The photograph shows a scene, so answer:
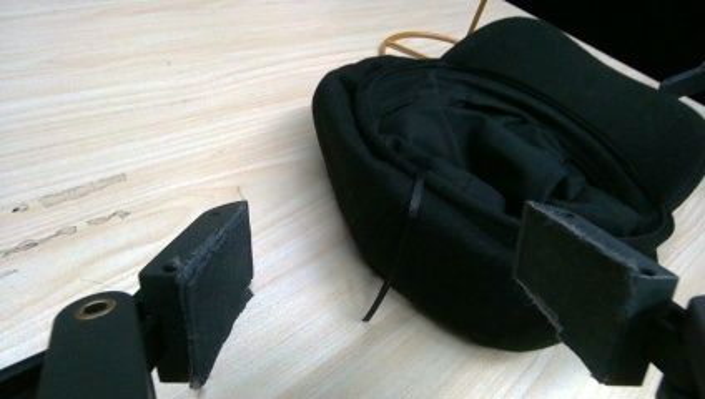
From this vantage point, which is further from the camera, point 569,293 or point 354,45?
point 354,45

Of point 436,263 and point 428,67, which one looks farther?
point 428,67

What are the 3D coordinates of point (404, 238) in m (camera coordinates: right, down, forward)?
(0.024, 0.018, 0.164)

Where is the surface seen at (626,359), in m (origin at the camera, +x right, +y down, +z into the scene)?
(0.052, 0.030, 0.068)

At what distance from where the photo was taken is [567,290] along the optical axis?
0.259 ft

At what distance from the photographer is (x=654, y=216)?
21.5 cm

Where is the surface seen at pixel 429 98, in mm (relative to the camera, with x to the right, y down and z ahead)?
(57, -75, 266)

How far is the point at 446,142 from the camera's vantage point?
0.22m

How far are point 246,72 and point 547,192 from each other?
0.24 m

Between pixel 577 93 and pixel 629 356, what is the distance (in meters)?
0.27

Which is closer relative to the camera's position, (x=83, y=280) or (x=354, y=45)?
(x=83, y=280)

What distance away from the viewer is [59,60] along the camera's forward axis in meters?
0.26

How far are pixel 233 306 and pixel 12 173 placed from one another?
0.628ft

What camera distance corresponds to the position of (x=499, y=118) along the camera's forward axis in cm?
28.3

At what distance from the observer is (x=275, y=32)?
358 mm

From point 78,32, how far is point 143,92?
0.316 ft

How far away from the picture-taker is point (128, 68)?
0.27 m

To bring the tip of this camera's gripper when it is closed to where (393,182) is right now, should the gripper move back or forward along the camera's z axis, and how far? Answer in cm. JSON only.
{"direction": "forward", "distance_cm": 5.6}

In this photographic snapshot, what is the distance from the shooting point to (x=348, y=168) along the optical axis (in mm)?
187

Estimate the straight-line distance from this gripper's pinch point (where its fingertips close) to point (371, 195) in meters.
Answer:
0.06

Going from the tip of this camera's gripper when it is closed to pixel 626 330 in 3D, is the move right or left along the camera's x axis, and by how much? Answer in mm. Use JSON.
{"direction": "right", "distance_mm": 41}

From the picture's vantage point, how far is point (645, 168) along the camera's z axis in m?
0.24

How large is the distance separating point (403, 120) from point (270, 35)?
0.689 ft

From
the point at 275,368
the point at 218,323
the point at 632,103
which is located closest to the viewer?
the point at 218,323

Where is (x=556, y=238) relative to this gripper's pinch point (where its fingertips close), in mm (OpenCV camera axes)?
(37, 1, -31)

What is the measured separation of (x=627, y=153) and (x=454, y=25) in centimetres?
30.3

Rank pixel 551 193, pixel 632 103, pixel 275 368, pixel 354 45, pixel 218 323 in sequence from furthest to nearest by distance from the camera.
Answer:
1. pixel 354 45
2. pixel 632 103
3. pixel 551 193
4. pixel 275 368
5. pixel 218 323
